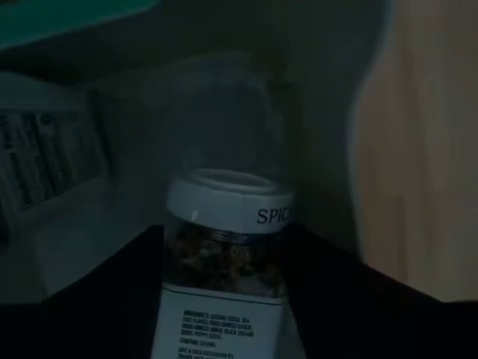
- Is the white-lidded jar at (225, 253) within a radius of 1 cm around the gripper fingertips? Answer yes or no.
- no
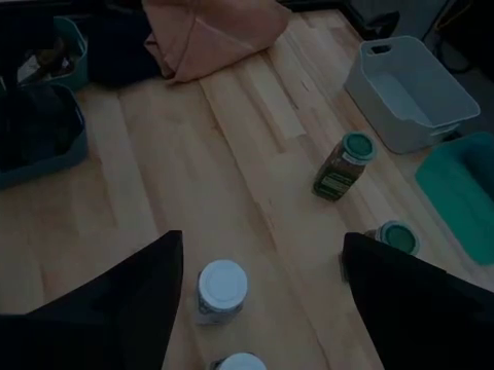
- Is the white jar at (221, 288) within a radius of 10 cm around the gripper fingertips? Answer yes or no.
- no
